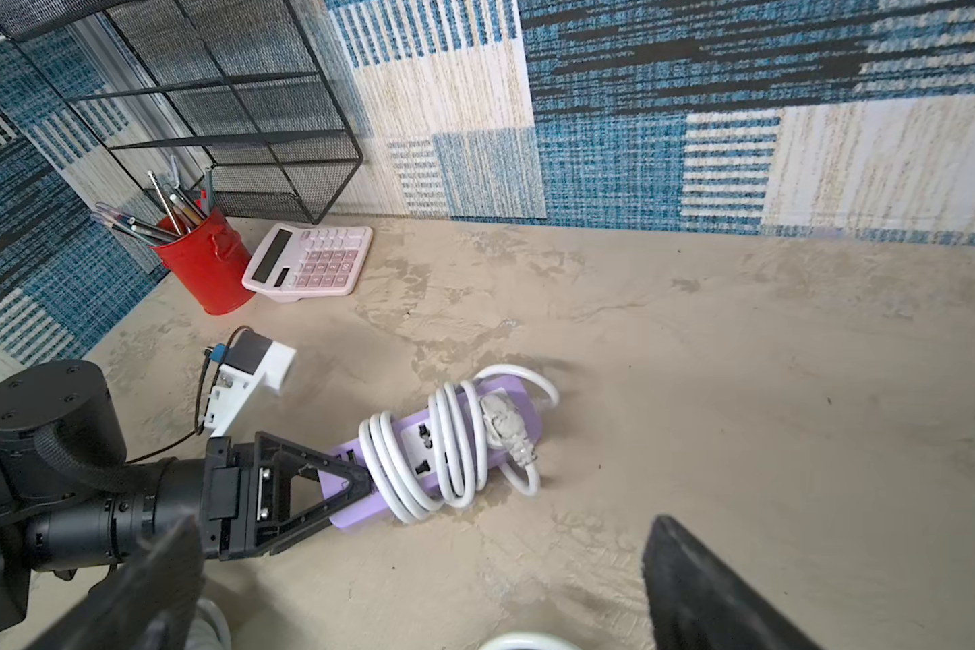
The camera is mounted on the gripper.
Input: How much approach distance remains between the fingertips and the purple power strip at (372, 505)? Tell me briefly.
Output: It's 6.1 inches.
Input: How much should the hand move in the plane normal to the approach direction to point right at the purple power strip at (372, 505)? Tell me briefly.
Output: Go 1.5 inches to the left and 6.8 inches down.
